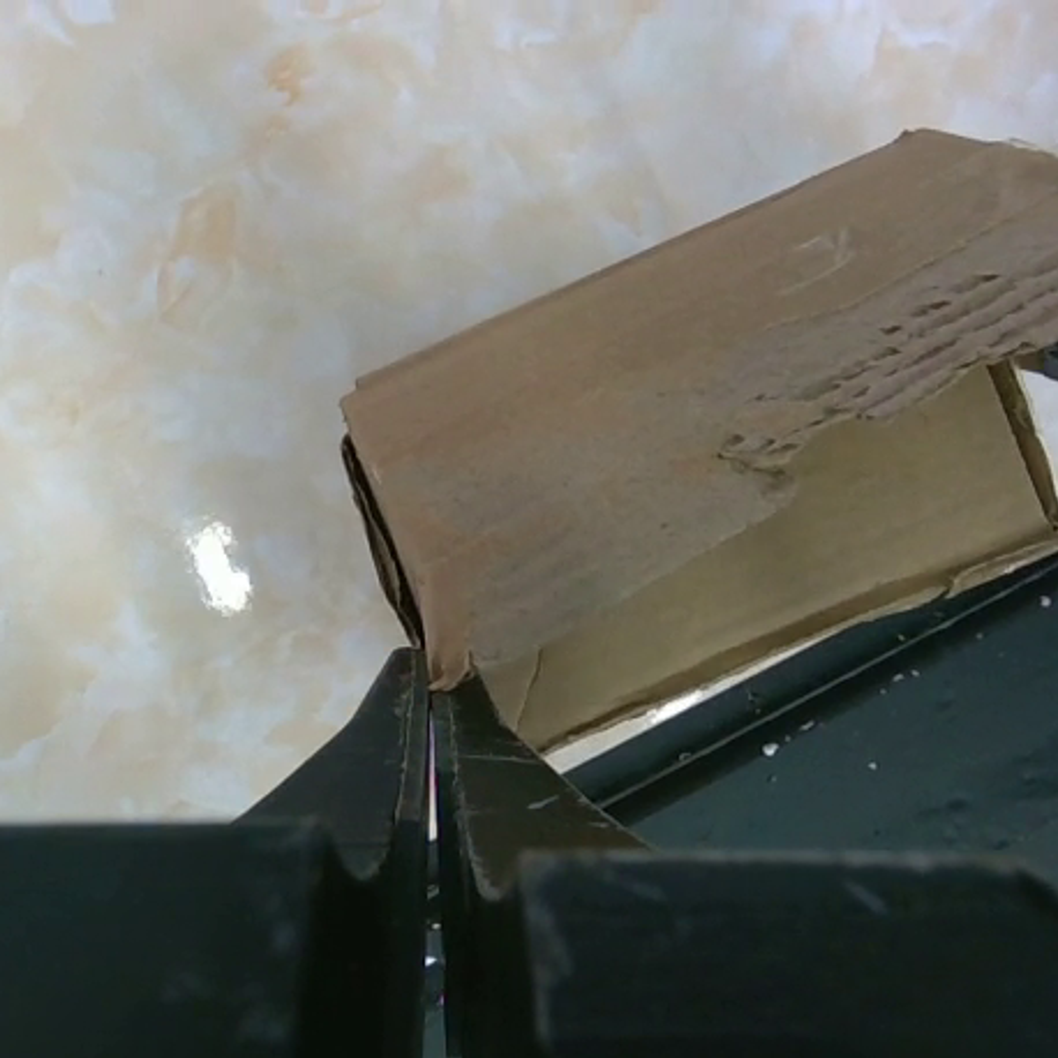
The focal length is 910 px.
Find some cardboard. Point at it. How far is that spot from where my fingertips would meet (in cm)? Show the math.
Where the fingertips would meet: at (433, 672), depth ≈ 14.9 cm
Cardboard: at (756, 398), depth ≈ 11.8 cm
Forward = object depth − fingertip depth = 11.8 − 14.9 = -3.1 cm
Right of the fingertips ≈ 4.2 cm
Down from the fingertips ≈ -4.0 cm
Distance = √(forward² + right² + down²) = √((-3.1)² + 4.2² + (-4.0)²) = 6.6 cm
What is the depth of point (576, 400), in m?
0.130
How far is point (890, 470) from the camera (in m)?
0.147
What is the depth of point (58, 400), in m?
0.235
